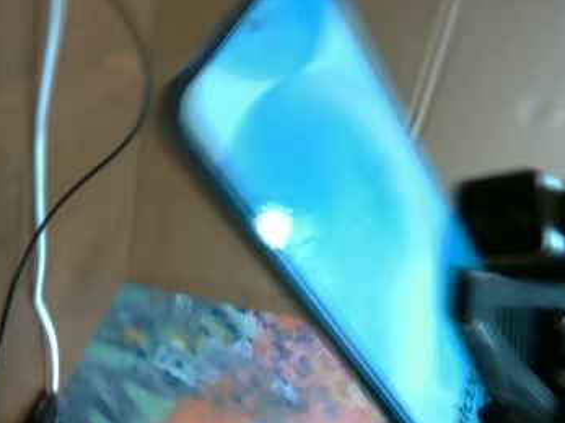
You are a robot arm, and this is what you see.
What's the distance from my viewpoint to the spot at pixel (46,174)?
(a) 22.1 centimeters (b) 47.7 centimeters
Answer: b
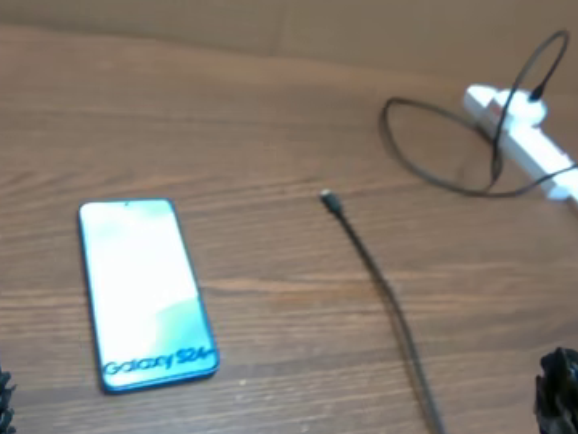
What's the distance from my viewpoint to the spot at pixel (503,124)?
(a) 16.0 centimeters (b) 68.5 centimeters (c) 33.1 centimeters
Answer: b
